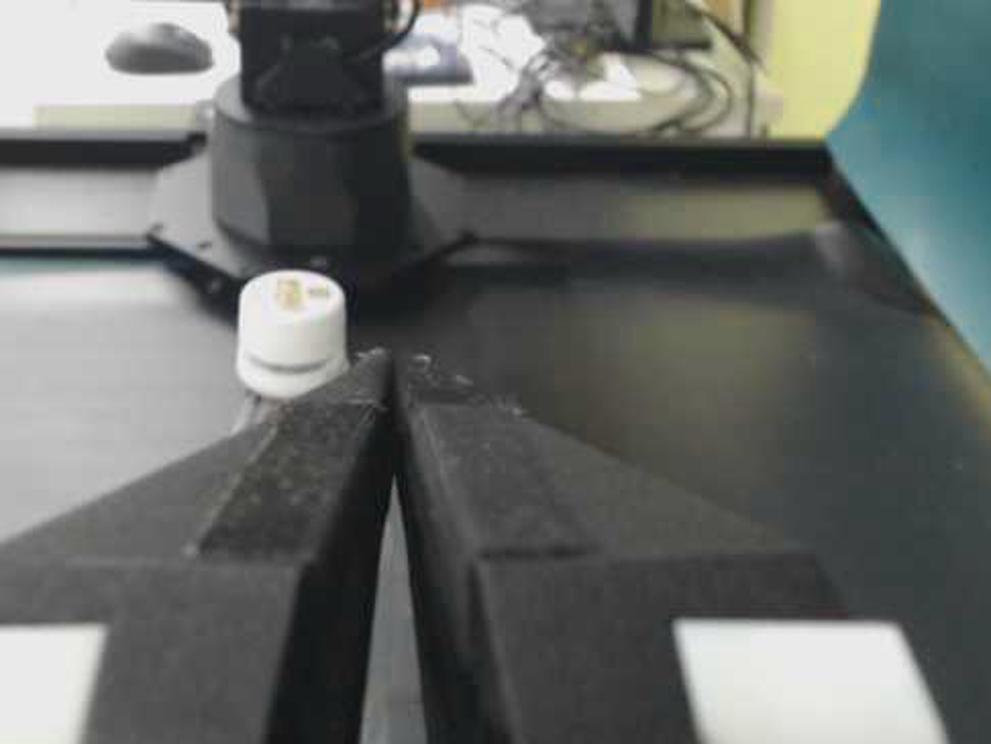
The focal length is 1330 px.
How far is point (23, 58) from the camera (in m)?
3.221
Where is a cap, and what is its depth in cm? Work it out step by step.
Position in the image: (292, 333)
Edge pixels: (237, 335), (345, 335)
Size in the image = 345 - 237 = 108 px
True size ~ 3.2 cm
Depth = focal length * true size / size in the image = 1330 * 3.2 / 108 = 39.4 cm
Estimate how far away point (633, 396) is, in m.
0.716
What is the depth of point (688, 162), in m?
0.994
